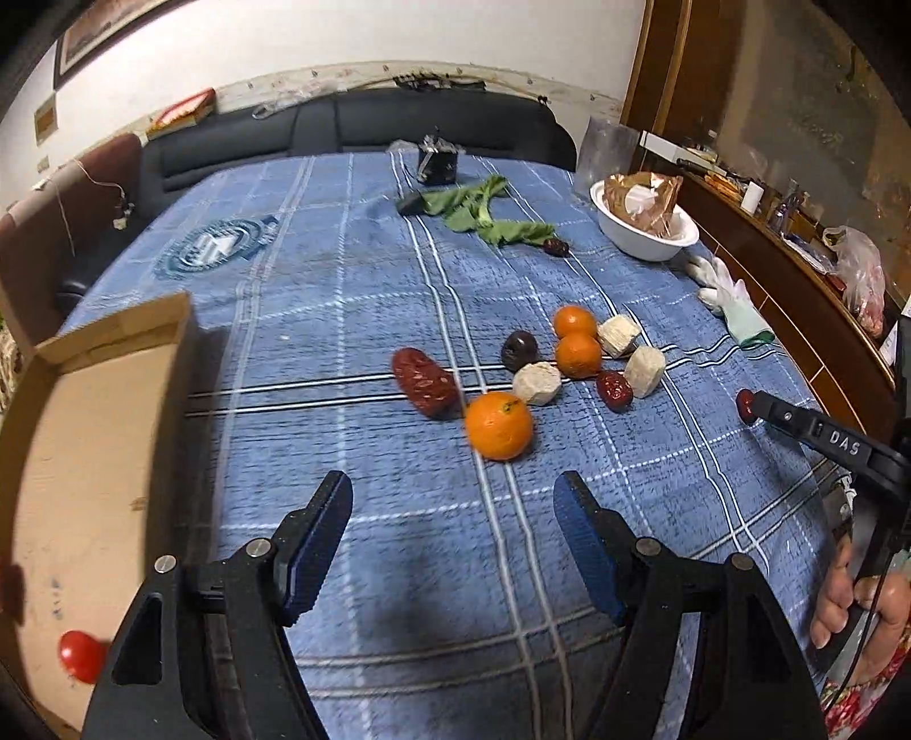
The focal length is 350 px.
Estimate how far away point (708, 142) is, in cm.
74.8
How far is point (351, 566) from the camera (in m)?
0.137
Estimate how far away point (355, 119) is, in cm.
93.7
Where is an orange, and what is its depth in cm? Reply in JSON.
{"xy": [498, 420], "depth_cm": 16.7}
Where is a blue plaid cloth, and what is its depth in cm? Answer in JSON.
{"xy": [454, 620], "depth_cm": 12.7}
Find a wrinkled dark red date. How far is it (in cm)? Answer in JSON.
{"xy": [428, 386], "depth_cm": 18.3}
